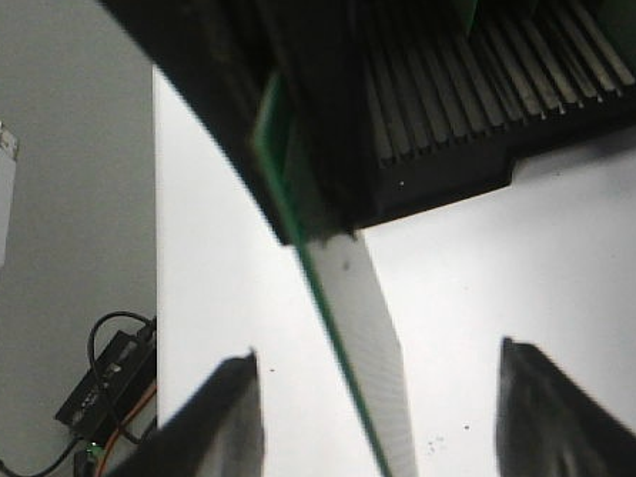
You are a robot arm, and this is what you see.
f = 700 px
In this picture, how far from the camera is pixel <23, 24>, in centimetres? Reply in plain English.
193.9 centimetres, roughly.
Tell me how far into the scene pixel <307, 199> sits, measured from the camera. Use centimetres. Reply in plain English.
10.1 centimetres.
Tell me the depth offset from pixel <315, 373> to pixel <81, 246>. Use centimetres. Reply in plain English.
Roughly 112.0 centimetres farther from the camera.
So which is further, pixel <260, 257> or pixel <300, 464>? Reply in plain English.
I'd go with pixel <260, 257>.
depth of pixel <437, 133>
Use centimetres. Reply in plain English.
34.1 centimetres.
